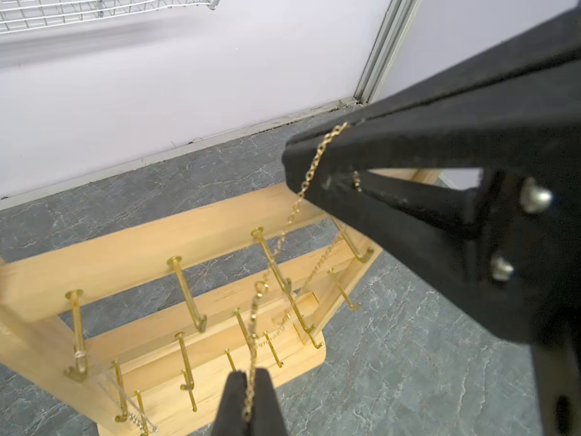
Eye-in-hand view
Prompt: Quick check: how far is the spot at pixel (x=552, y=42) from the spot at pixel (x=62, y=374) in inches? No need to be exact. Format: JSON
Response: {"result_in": 8}

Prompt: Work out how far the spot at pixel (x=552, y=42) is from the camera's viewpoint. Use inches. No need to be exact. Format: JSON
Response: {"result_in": 3}

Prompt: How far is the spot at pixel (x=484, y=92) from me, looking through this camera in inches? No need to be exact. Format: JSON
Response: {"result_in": 3}

